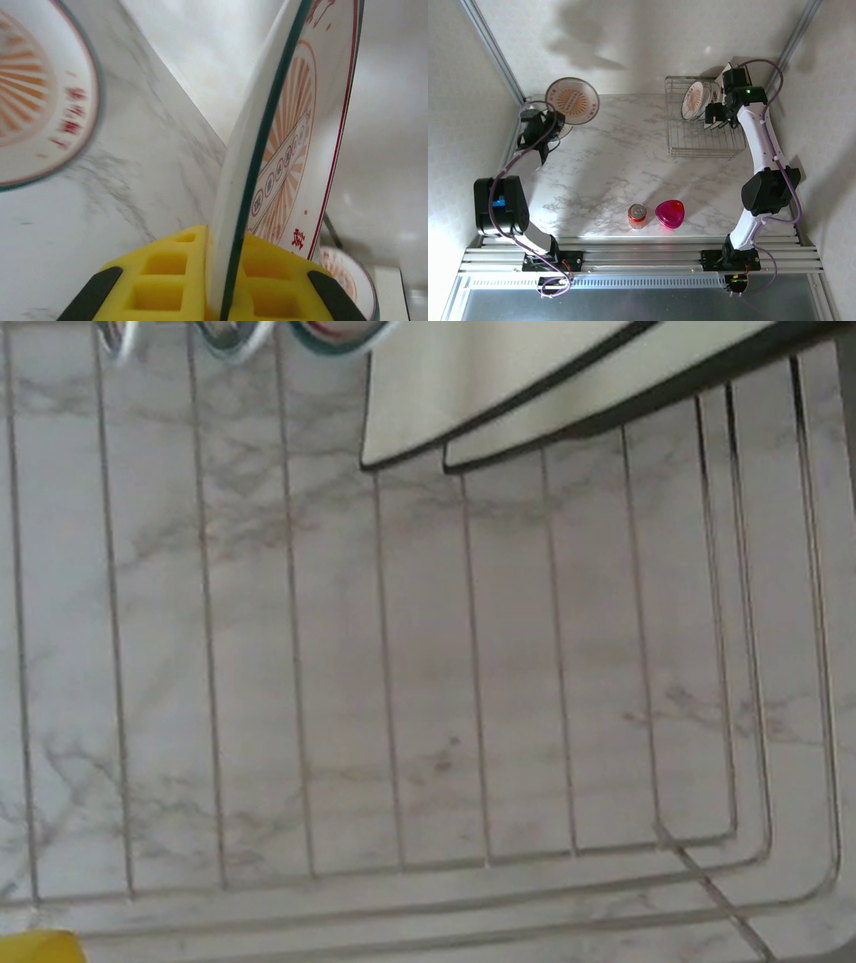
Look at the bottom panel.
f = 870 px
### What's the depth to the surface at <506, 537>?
32.8 centimeters

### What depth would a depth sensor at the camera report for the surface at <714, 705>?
32.5 centimeters

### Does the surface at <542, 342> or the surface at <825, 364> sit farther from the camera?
The surface at <825, 364>

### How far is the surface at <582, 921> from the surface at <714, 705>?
9.6 centimeters

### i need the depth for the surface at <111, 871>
32.3 centimeters

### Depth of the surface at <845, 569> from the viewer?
32.8 centimeters

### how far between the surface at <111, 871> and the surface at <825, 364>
33.4 centimeters

